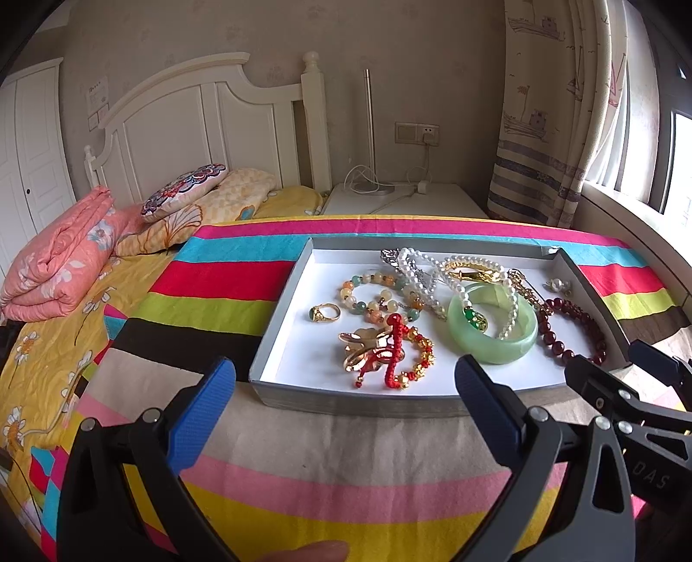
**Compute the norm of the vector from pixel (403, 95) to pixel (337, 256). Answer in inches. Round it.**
Around 35 inches.

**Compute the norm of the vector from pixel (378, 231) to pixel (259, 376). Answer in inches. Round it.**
Around 10 inches.

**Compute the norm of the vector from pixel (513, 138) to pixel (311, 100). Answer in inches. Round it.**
Around 27 inches.

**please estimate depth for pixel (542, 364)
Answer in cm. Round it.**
About 16 centimeters.

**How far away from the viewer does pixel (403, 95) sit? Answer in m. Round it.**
0.80 meters.

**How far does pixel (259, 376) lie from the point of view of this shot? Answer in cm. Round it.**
Maybe 15 centimeters.

